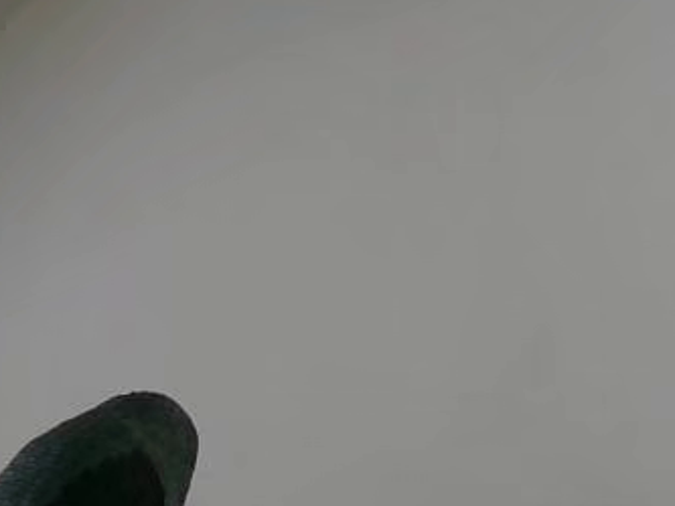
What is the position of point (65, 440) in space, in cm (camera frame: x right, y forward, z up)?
(-2.5, 7.8, -1.8)

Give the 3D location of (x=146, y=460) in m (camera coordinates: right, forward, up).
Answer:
(-0.019, 0.082, -0.021)

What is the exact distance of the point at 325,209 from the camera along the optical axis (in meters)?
0.81

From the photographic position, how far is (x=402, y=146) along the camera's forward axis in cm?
79.1

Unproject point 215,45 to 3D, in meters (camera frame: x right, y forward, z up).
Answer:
(-0.128, 0.921, 0.220)

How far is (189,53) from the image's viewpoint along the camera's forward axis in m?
0.94

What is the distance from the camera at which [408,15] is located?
81.3 cm

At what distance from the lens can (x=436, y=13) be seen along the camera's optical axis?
803 mm

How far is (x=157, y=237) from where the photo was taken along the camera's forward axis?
2.967ft

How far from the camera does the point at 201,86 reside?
91.9 centimetres

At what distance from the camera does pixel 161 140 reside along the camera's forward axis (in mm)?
938

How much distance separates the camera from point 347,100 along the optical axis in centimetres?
82.1
